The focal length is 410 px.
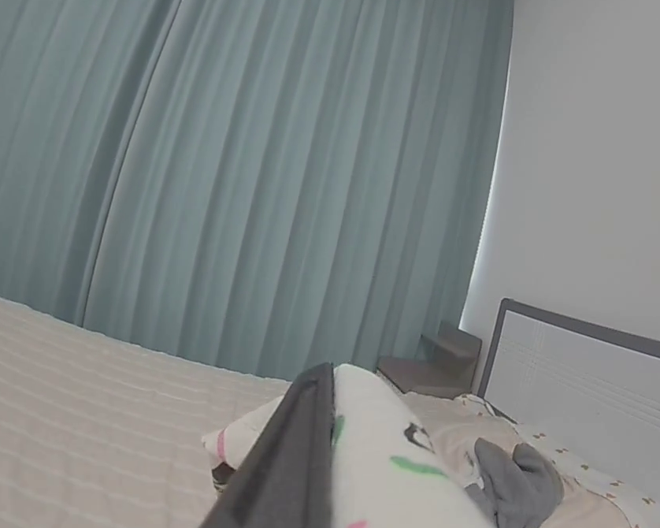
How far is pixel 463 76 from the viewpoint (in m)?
1.857

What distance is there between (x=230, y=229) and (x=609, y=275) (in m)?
1.418

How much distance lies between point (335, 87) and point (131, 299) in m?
1.270

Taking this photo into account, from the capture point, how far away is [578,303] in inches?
50.87

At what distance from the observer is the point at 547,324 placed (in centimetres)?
139.8

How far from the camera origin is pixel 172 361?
4.579ft

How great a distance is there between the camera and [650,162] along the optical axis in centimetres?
104.3

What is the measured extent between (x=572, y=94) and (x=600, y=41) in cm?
25.1

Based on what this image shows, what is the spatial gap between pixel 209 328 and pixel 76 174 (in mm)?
846

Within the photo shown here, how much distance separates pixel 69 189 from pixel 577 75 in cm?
216.6

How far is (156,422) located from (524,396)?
1.212 meters

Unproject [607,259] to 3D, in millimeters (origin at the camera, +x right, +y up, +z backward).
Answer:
(901, -27, -1190)

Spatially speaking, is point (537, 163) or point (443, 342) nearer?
point (537, 163)

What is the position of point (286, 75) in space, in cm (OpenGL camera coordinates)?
(-19.8, 82.0, -165.6)

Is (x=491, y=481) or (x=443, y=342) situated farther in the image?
(x=443, y=342)

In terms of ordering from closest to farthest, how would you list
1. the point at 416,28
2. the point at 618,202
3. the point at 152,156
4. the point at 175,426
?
the point at 175,426 < the point at 618,202 < the point at 152,156 < the point at 416,28

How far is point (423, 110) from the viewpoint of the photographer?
183.0 centimetres

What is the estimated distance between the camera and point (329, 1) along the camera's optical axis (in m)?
1.645

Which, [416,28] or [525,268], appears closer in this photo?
[525,268]

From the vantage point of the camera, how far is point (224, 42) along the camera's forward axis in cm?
156.6

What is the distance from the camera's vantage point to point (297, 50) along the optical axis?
5.433 feet

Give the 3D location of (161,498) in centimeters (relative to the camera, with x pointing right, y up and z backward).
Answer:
(-31.1, -45.6, -71.9)

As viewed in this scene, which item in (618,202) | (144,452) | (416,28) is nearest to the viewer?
(144,452)
